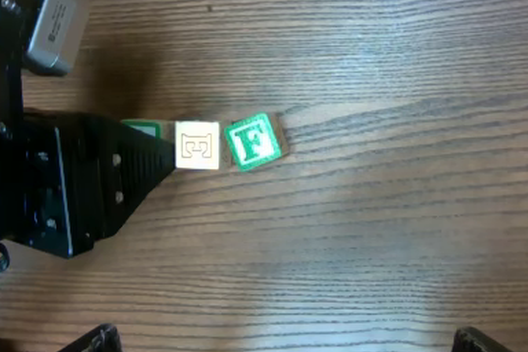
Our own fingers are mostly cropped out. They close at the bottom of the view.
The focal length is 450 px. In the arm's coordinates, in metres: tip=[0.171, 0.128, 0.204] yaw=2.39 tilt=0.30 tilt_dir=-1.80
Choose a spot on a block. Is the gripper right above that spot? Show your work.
Block: pixel (255, 135)
Going straight down, the gripper lands at: (333, 186)
Gap right in the image ≈ -0.048 m
Gap up in the image ≈ 0.036 m
Image right, in the arm's axes = (cos(yaw), sin(yaw)) = (cos(2.39), sin(2.39)) = (-0.731, 0.683)
Image up, in the arm's axes = (-sin(yaw), cos(yaw)) = (-0.683, -0.731)
Move = gap right × image right + gap up × image up = -0.048 × (-0.731, 0.683) + 0.036 × (-0.683, -0.731) = (0.011, -0.059) m
Target = tip + move = (0.171, 0.128) + (0.011, -0.059) = (0.182, 0.069) m
Length of the move = √(0.011² + (-0.059)²) = 0.060 m
Lined up (within 0.02 m)? 0.060 ≥ 0.02, so no
